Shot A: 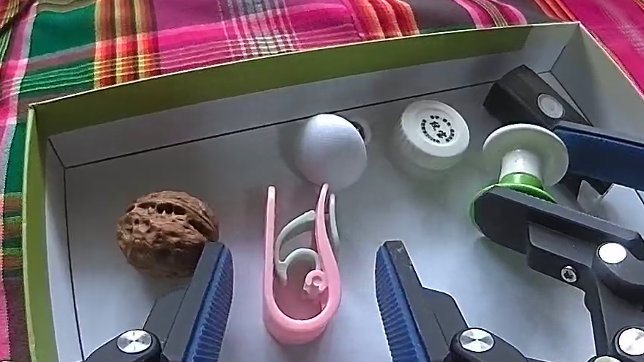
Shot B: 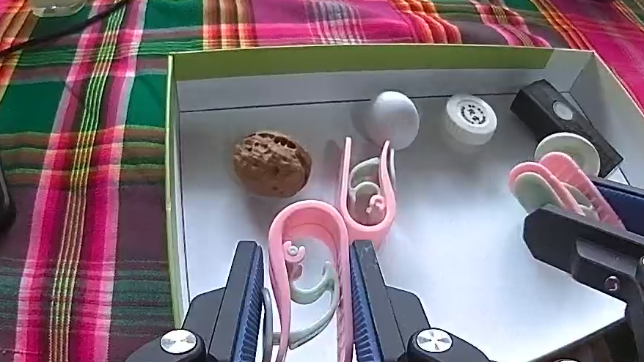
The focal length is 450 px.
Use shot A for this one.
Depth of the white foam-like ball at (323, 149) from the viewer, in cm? ~14.4 cm.
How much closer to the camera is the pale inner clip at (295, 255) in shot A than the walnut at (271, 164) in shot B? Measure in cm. 3.7 cm.
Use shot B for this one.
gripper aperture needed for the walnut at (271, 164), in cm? ~3.0 cm.
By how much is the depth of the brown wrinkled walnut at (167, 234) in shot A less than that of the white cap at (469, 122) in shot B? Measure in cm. 7.9 cm.
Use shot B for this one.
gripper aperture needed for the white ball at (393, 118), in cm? ~2.5 cm.
